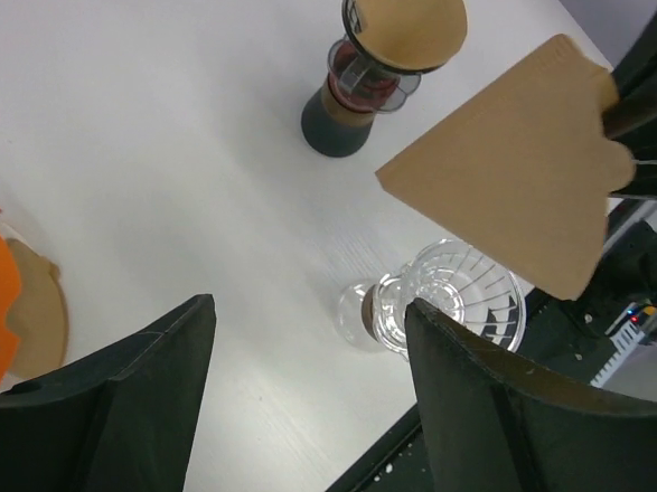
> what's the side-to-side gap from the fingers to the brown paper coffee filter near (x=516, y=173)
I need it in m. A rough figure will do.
0.09 metres to the right
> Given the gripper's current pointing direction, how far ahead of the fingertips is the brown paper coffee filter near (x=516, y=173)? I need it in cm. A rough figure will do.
7 centimetres
